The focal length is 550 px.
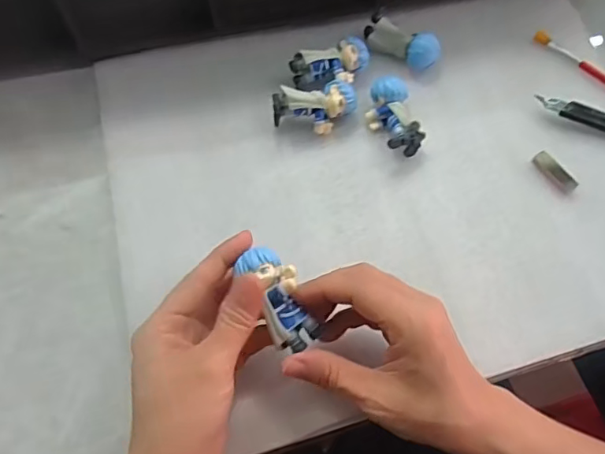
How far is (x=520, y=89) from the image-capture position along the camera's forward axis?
17.00 inches

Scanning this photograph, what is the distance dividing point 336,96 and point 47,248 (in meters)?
0.226

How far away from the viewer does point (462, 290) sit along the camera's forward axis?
14.48 inches

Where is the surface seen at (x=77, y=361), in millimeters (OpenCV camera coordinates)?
(-137, 82, 350)

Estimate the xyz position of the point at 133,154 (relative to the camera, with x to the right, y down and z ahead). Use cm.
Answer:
(-12.1, -5.2, 41.0)

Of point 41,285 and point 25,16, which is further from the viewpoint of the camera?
point 25,16

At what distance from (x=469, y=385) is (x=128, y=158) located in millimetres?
279

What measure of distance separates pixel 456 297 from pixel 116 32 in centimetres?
32.2

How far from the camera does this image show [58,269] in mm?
379

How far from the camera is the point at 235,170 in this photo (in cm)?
40.5

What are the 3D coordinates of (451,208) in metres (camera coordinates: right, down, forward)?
(0.109, -0.014, 0.397)

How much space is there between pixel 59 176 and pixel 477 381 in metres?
0.314

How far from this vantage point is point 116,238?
37.8 centimetres

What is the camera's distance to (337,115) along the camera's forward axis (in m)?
0.413

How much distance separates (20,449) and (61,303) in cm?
8.8

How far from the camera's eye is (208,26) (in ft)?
1.471

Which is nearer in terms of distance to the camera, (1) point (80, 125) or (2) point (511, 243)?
(2) point (511, 243)

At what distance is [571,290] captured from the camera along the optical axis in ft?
1.210

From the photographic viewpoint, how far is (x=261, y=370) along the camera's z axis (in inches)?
13.12

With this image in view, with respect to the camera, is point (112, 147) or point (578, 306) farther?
point (112, 147)

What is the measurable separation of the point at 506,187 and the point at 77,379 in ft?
1.040
